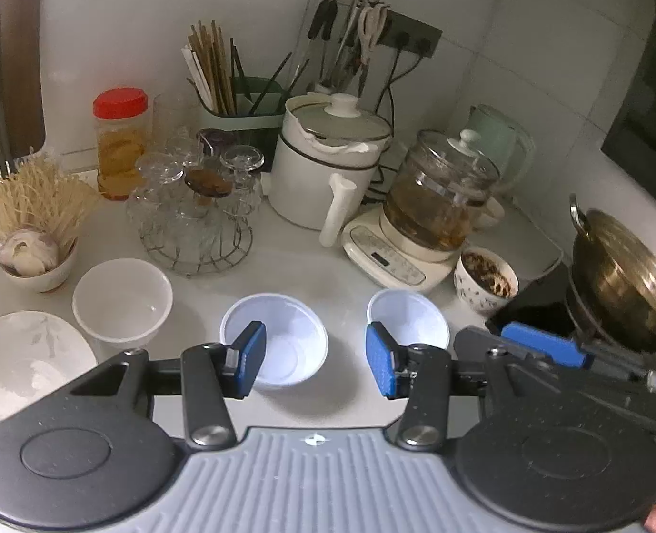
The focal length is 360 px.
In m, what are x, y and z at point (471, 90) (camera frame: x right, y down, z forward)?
(0.447, -0.538, 0.945)

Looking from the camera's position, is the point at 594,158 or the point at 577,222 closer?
the point at 577,222

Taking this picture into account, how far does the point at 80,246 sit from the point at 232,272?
0.229 meters

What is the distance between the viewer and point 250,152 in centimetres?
46.3

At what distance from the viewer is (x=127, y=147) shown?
18.45 inches

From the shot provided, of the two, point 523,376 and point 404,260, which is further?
point 404,260

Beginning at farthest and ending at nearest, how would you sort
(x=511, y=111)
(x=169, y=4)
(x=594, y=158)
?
(x=511, y=111) > (x=594, y=158) > (x=169, y=4)

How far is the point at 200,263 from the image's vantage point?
46.0 centimetres

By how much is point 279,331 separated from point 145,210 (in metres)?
0.223

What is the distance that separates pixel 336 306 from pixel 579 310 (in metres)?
0.462

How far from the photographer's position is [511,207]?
92.1 centimetres

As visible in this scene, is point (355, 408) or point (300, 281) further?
point (300, 281)

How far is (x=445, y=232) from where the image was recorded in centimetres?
52.8

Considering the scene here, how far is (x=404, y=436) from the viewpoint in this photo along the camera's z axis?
0.062 meters

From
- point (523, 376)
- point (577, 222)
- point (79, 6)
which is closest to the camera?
point (523, 376)

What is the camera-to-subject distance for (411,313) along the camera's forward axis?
49.8 centimetres

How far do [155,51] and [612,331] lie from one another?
918mm

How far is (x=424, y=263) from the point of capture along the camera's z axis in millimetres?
559

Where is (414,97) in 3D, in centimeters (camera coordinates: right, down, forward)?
(24.1, -45.8, 88.1)

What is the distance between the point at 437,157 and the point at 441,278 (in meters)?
0.190

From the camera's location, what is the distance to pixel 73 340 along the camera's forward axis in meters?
0.285

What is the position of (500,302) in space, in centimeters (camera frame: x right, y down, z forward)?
(27.1, 5.9, 51.5)
